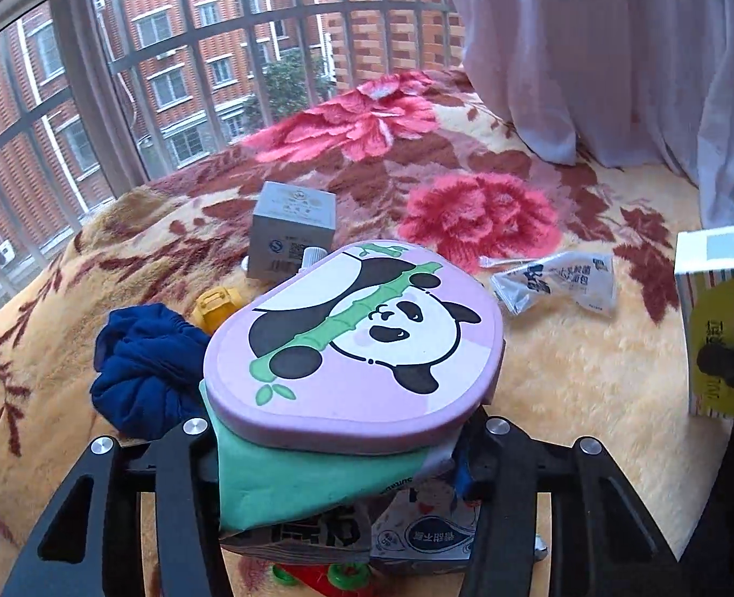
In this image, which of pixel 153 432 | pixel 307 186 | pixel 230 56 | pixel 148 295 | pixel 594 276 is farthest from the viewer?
pixel 230 56

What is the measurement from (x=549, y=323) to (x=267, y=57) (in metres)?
0.629

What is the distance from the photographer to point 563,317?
24.0cm

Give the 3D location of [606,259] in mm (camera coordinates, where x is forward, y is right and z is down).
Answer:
(220, 198, -29)

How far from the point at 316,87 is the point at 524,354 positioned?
640 mm

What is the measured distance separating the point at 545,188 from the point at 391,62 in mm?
530

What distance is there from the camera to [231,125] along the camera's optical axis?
1.741 ft

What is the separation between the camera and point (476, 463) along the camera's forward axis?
0.240 ft

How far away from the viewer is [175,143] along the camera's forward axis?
480 mm

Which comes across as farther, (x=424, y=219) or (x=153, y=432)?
(x=424, y=219)

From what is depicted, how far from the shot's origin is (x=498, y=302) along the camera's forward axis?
0.846ft

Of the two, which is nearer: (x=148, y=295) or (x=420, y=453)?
(x=420, y=453)

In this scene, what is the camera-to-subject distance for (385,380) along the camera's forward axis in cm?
7.9

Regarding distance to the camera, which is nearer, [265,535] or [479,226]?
[265,535]

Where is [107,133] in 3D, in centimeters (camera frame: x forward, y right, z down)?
(30.2, -34.6, -21.9)

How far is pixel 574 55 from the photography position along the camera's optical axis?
326 mm

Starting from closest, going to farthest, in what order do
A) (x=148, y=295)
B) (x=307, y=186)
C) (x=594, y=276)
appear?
(x=594, y=276) → (x=148, y=295) → (x=307, y=186)

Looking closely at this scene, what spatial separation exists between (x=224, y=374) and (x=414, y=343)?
51 mm

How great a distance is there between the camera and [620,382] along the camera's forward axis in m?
0.183

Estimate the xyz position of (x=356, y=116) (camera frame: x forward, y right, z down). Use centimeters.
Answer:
(49.8, -1.4, -30.4)

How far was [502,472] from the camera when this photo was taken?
6.4cm

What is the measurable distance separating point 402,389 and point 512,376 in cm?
17.2

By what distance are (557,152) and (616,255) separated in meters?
0.219
